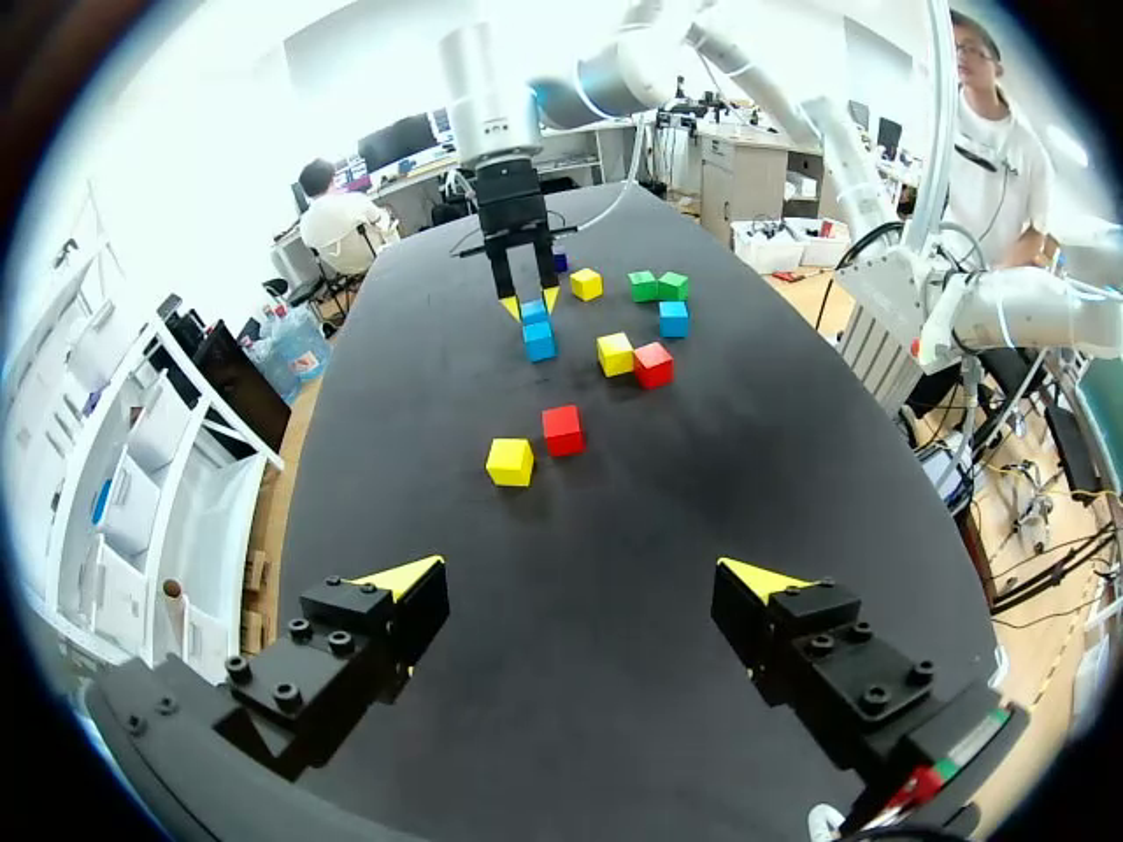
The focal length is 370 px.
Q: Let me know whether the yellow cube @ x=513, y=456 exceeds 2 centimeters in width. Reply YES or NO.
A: YES
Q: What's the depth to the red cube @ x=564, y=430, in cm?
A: Approximately 31.2 centimeters
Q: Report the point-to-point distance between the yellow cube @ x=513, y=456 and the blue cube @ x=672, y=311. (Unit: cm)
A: Approximately 24.0 centimeters
